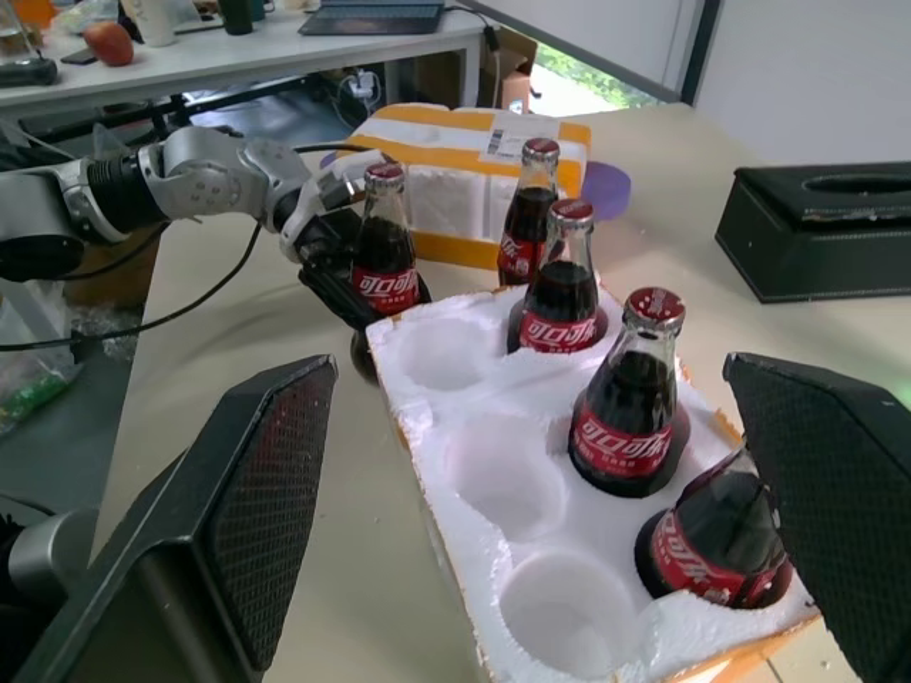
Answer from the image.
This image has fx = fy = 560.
If the image centre were the origin and the x-axis pointed left, would the bottle seen at (624,411)'s x value be positive or negative? Answer: negative
Would the bottle seen at (624,411) be in the half of this photo touching the neighbouring image if the neighbour went on the left? Answer: no
